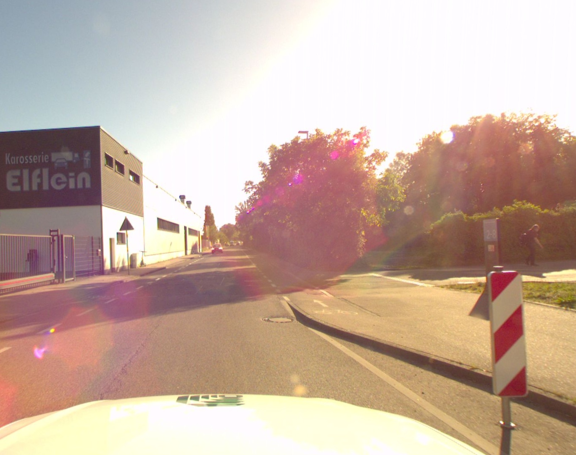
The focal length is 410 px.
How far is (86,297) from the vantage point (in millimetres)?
12352

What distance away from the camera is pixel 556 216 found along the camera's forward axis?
23.5m

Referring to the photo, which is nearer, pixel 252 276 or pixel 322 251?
pixel 252 276

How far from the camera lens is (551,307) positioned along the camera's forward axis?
30.2ft

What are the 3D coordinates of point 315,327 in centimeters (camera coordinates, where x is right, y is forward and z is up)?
(44, 779, -184)

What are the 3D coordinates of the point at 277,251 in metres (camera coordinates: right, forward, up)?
(-1.40, 44.93, -2.64)

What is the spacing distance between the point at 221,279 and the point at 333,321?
10441mm

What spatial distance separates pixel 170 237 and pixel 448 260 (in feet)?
97.5

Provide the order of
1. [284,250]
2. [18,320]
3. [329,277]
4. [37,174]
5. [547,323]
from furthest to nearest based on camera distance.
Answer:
[284,250]
[37,174]
[329,277]
[18,320]
[547,323]

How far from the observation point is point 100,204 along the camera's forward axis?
21.0 meters

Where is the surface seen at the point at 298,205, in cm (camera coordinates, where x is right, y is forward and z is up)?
(40, 2481, 128)

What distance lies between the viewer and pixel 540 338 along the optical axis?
6.57 metres

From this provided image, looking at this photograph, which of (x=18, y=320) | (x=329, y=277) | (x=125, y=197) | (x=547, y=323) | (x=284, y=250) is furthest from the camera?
(x=284, y=250)

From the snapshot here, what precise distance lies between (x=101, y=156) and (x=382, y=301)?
17.3m

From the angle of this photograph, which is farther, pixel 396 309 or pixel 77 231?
pixel 77 231

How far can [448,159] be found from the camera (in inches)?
2330

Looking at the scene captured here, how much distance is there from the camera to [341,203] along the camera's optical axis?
23.3 meters

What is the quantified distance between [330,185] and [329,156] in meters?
2.71

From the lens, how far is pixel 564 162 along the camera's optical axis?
48.0 meters

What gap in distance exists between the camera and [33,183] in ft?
67.4

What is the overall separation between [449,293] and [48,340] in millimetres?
10007

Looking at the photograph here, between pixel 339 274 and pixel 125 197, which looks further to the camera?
pixel 125 197

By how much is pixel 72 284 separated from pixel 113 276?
13.1 ft
